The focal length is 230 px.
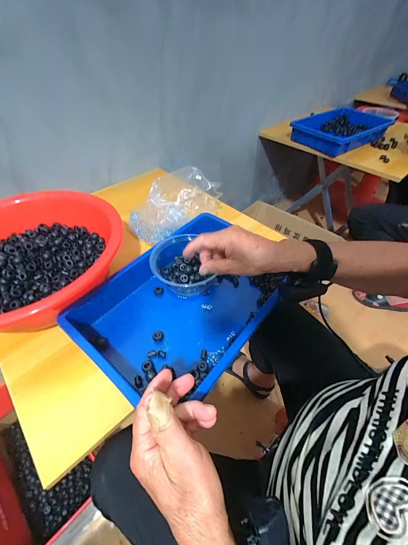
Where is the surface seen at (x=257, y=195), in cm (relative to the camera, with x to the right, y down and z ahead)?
(32.9, -47.7, 147.8)

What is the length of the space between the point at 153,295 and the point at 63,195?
0.283 meters

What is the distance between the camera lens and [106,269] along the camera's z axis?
390 mm

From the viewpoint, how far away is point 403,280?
314 mm

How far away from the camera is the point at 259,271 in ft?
1.057

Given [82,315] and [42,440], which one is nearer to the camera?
[42,440]

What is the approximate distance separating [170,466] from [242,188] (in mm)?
1389

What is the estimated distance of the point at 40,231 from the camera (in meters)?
0.504

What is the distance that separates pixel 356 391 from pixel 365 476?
0.426 feet

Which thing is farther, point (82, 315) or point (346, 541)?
point (82, 315)

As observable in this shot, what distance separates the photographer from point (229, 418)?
74.9 centimetres

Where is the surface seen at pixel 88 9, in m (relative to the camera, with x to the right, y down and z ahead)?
(-0.251, -0.565, 0.516)

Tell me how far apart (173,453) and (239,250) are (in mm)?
227

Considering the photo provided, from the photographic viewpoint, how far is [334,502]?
0.172 m

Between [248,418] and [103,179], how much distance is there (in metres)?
0.913

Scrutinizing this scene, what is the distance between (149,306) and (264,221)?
935mm

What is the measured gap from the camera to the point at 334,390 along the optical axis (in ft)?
0.996

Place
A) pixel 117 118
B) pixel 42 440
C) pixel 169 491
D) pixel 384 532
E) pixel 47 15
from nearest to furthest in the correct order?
pixel 384 532 → pixel 169 491 → pixel 42 440 → pixel 47 15 → pixel 117 118

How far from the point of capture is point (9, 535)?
1.514ft

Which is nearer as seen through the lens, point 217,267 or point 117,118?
point 217,267

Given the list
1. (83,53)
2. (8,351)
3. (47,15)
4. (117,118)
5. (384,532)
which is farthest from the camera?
(117,118)

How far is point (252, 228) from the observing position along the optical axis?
634 mm

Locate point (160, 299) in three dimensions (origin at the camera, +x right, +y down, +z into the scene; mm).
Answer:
(-87, 55, 463)
